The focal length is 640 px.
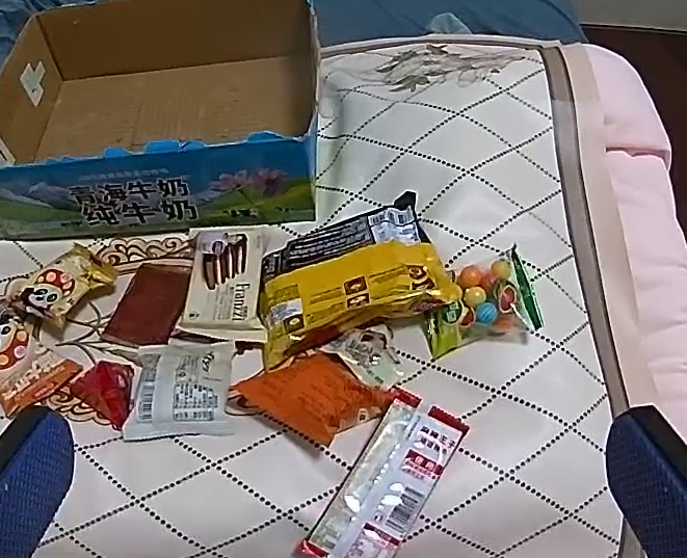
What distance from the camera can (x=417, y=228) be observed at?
1.790ft

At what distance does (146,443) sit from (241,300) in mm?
148

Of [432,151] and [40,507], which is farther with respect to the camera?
[432,151]

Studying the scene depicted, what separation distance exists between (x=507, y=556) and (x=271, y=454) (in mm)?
191

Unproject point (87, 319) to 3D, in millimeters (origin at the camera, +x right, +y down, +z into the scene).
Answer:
(-232, 40, 555)

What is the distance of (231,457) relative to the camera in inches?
17.70

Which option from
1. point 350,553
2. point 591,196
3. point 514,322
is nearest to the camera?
point 350,553

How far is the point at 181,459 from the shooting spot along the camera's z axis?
0.448 meters

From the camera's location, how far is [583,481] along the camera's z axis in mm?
441

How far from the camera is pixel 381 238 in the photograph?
21.15 inches

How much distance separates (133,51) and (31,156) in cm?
17.4

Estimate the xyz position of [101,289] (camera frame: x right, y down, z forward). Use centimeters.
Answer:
(-22.8, 1.3, 57.9)

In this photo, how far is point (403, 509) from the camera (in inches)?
16.67

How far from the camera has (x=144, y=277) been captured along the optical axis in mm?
576

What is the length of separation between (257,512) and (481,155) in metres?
0.361

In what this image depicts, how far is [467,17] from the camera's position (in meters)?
1.323

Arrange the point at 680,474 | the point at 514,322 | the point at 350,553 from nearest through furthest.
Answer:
the point at 680,474 → the point at 350,553 → the point at 514,322

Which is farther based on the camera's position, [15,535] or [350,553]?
[350,553]

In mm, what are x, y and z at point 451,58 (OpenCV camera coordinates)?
(121, -243, 678)

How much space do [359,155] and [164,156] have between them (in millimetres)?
187

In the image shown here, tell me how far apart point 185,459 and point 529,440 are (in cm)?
25.0

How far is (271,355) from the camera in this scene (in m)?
0.520
